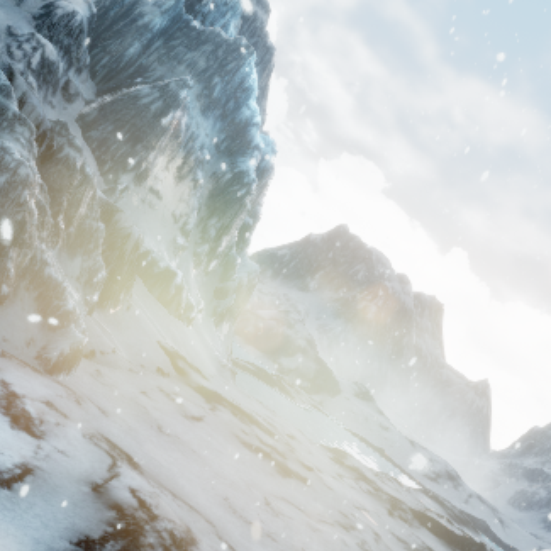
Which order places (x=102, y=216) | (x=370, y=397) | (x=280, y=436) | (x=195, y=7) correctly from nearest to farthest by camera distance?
1. (x=102, y=216)
2. (x=280, y=436)
3. (x=195, y=7)
4. (x=370, y=397)

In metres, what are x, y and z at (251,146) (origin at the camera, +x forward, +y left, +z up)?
(30.41, 1.14, 6.89)

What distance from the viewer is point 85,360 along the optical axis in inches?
536

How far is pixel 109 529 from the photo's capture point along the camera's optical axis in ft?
22.6

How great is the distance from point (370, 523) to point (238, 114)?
21765 millimetres

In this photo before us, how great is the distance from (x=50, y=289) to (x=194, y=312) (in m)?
13.0

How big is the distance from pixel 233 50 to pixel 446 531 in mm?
24852

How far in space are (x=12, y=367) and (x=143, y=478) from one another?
119 inches

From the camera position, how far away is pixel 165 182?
84.9ft

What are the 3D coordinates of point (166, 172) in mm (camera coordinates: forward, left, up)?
(26035, 4858, 4644)

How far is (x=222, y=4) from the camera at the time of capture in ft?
103

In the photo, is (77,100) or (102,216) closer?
(102,216)

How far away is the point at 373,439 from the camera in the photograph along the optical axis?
51391 millimetres

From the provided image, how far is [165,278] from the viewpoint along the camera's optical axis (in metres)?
22.1

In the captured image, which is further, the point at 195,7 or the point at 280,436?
the point at 195,7

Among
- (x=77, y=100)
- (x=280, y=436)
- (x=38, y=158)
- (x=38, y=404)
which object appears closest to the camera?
(x=38, y=404)

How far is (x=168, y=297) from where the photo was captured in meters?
22.6

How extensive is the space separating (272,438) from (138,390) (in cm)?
542

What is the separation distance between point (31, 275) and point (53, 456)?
15.9 feet

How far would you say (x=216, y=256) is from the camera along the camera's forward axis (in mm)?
29174

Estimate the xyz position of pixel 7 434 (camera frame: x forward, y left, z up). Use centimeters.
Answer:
(753, 355, -217)

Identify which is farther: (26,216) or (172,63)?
(172,63)

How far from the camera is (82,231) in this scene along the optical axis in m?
14.7
